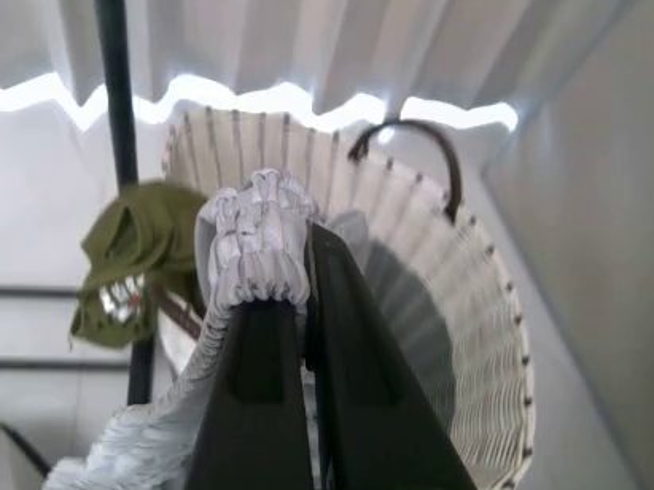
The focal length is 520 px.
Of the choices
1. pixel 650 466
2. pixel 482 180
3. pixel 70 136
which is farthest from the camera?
pixel 482 180

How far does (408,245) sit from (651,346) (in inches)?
22.52

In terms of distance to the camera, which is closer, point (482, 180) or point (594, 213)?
point (594, 213)

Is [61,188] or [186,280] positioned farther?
[61,188]

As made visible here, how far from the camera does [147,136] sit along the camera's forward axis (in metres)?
1.204

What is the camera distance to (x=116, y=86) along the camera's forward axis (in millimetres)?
479

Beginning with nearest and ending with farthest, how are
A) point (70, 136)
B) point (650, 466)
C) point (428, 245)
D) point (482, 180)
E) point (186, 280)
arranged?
point (186, 280)
point (428, 245)
point (650, 466)
point (70, 136)
point (482, 180)

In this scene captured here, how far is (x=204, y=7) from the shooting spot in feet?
3.654

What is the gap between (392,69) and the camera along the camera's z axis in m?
1.321

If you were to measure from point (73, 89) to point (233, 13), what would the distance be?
41.7 centimetres

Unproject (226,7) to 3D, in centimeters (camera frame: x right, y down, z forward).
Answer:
(-22.0, -51.9, 112.1)

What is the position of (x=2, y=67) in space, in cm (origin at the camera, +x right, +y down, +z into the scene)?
(-75.4, -41.6, 111.7)

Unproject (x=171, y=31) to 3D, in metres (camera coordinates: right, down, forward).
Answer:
(-0.351, -0.482, 1.139)

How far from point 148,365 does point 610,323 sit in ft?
2.848

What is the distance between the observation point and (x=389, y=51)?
4.197 feet

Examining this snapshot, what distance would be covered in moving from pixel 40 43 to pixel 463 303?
107.8 centimetres

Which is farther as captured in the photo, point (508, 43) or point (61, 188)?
point (508, 43)

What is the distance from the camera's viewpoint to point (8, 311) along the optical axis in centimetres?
88.7

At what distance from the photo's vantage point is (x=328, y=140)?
666 mm

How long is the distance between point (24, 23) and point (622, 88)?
4.105ft

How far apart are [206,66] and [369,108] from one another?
17.40 inches

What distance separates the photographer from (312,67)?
1.295m

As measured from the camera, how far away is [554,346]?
1125 mm
